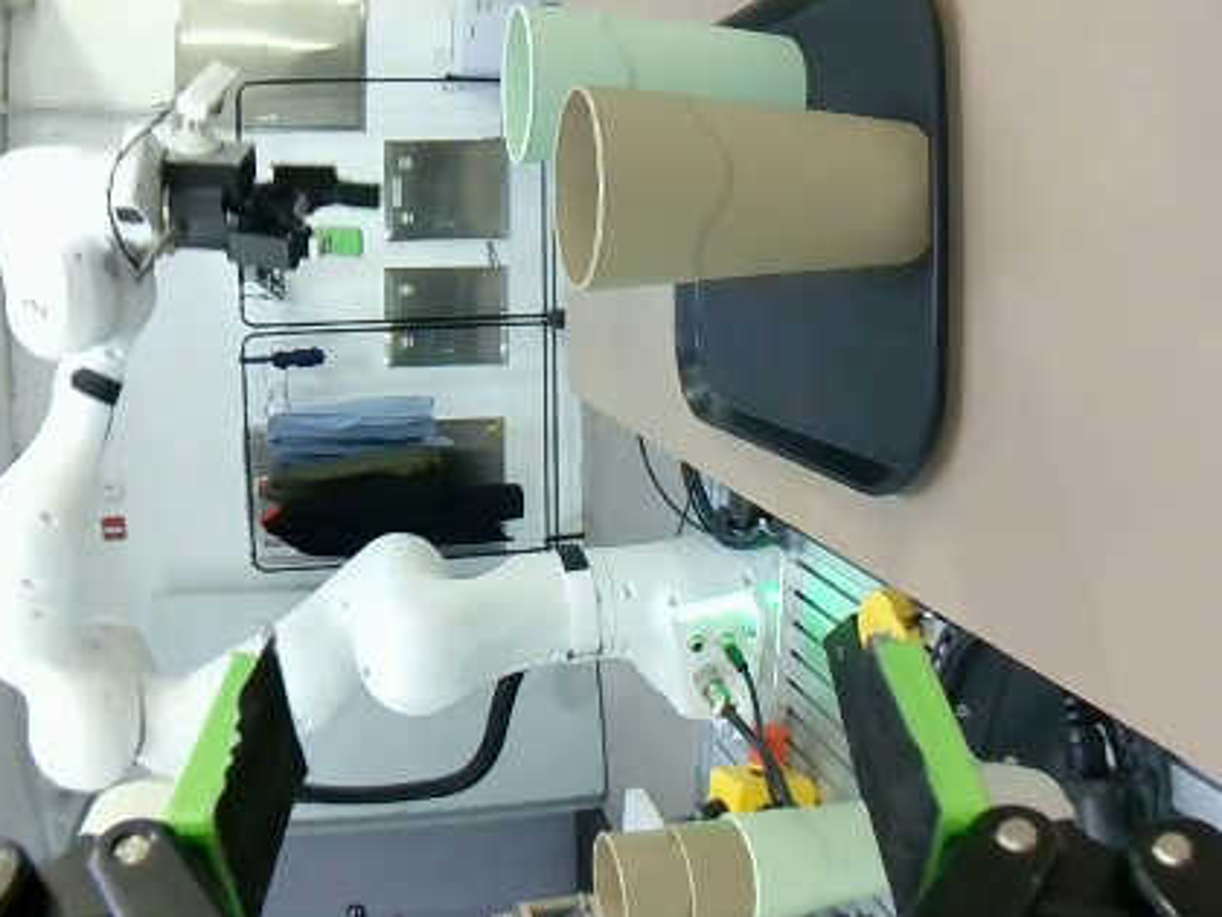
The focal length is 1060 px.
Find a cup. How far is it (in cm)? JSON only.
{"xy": [557, 48], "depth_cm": 51.4}
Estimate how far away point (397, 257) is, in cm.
448.3
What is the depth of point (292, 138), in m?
4.448
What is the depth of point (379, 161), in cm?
451.8
